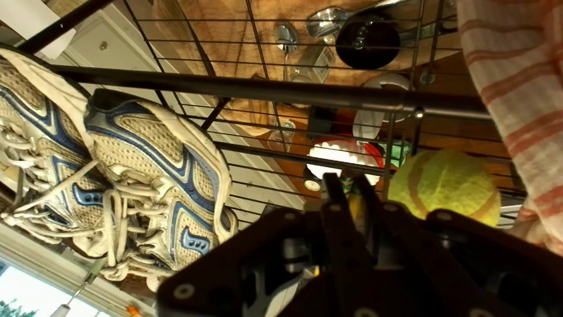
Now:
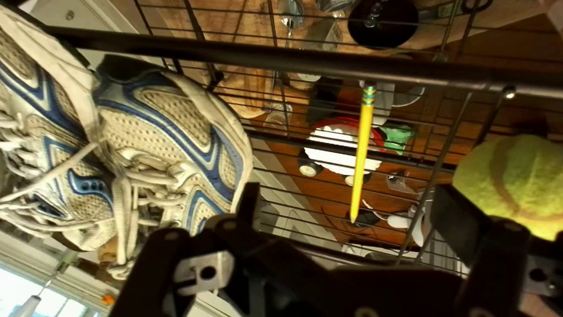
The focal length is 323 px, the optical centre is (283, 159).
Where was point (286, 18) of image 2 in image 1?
[282, 44]
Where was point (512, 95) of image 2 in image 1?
[421, 114]
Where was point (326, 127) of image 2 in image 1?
[324, 144]
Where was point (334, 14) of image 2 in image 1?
[325, 38]
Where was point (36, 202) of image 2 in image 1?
[47, 212]
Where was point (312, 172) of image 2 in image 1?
[316, 187]
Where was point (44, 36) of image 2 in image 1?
[51, 75]
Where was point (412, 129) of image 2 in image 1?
[410, 144]
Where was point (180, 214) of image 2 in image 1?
[165, 223]
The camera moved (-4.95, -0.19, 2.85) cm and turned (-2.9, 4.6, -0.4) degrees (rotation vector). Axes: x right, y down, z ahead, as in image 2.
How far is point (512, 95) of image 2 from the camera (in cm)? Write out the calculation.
In image 1: (421, 114)
Lens distortion: small
Corrected for the turn = (421, 114) rotated by (2.9, -4.6, 0.4) degrees = (393, 100)
Parallax in x = 393 - 512 = -119 px
Pixels from centre = 393 - 283 = 110 px
Depth = (focal length × move right - pixels from centre × move ahead) / parallax = (323 × (-4.95) - 110 × 2.85) / (-119) = (-1598.85 - 313.5) / (-119) = -1912.35 / (-119) = 16.1 cm
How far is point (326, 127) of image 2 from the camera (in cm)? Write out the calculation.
In image 1: (324, 144)
Lens distortion: small
Corrected for the turn = (324, 144) rotated by (2.9, -4.6, 0.4) degrees = (298, 128)
Parallax in x = 298 - 326 = -28 px
Pixels from centre = 298 - 283 = 15 px
Depth = (focal length × move right - pixels from centre × move ahead) / parallax = (323 × (-4.95) - 15 × 2.85) / (-28) = (-1598.85 - 42.75) / (-28) = -1641.6 / (-28) = 58.6 cm
